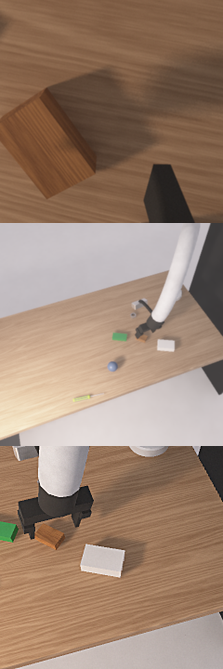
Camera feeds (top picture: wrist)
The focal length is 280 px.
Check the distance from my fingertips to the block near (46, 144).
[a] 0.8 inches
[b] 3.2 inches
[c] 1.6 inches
[a]
